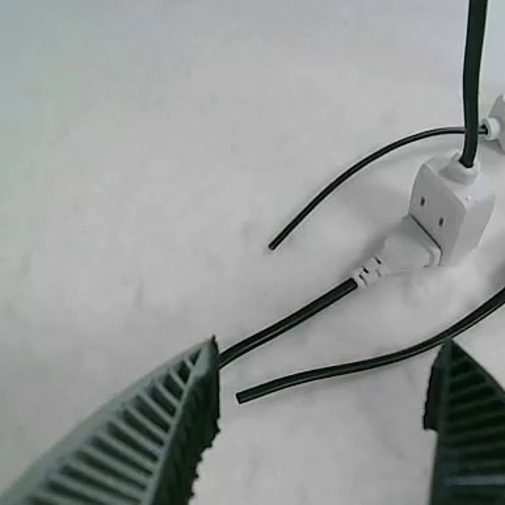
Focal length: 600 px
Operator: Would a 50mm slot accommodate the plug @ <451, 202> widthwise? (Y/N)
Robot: Y
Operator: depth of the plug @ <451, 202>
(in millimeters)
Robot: 212mm
